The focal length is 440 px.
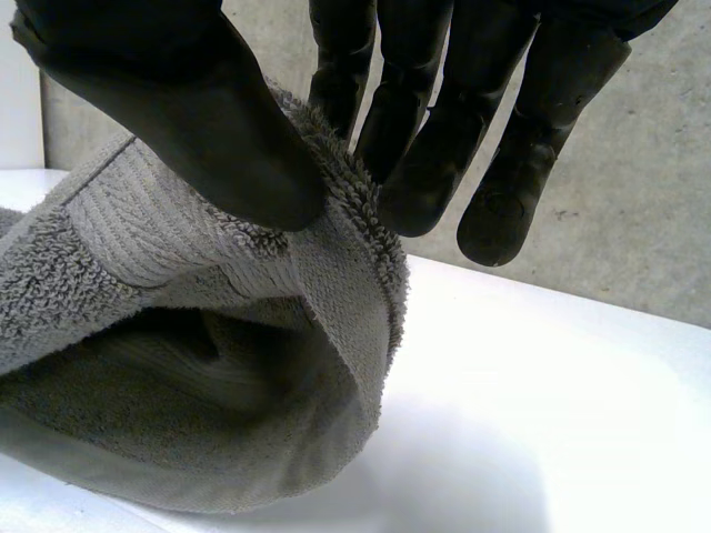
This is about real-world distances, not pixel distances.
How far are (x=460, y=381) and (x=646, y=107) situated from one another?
450mm

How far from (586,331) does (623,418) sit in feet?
0.57

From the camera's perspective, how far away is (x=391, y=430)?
26.3 centimetres

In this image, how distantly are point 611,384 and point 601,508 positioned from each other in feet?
0.52

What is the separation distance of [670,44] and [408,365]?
506 millimetres

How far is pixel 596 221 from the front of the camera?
58.6 centimetres

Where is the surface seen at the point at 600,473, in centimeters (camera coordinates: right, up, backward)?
(14.7, -12.4, -25.5)

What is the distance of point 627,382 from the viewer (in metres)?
0.37

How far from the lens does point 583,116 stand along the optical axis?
0.56 meters

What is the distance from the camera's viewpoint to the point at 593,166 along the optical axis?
0.57 meters

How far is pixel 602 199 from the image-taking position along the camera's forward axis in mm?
577

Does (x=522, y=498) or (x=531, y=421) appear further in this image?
(x=531, y=421)

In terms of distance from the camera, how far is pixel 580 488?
0.24 meters

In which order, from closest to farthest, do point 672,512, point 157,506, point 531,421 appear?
point 157,506 < point 672,512 < point 531,421

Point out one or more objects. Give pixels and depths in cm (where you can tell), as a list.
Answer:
- worktop [533, 389]: 33.3 cm
- towel [201, 368]

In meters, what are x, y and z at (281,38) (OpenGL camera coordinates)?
(-0.109, 0.350, -0.678)

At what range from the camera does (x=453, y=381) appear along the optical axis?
0.33m

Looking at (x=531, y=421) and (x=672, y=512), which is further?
(x=531, y=421)
